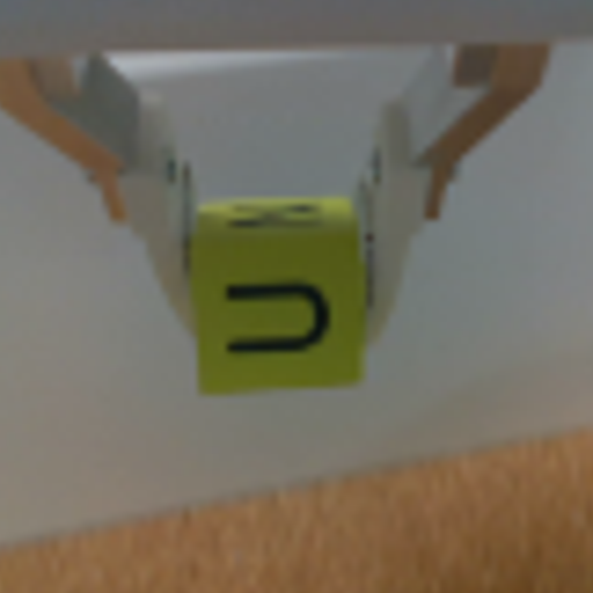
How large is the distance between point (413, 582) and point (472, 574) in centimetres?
2.8

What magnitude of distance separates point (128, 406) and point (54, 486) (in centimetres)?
6.1

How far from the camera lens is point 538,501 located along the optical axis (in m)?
0.397

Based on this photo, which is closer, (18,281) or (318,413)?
(18,281)

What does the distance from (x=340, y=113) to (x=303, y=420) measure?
16.3cm

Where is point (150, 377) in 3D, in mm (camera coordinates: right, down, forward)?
(-65, 36, 346)

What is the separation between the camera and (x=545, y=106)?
301mm

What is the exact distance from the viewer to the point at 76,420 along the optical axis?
35.3 cm

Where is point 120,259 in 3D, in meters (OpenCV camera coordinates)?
(-0.069, -0.014, 0.305)

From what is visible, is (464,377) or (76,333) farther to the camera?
(464,377)

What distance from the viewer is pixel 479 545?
1.238ft

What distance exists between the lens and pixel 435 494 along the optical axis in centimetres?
40.3

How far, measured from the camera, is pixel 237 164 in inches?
11.48

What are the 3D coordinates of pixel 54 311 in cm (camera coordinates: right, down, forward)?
(-9.7, 0.6, 31.3)

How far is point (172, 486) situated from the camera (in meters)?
0.390

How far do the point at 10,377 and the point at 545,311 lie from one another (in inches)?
9.66

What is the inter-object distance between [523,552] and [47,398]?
0.235m

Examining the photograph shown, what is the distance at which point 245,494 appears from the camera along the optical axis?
15.85 inches

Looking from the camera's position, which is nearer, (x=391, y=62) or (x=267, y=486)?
(x=391, y=62)

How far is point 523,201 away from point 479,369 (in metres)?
0.098

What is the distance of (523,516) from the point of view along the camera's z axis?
0.390m
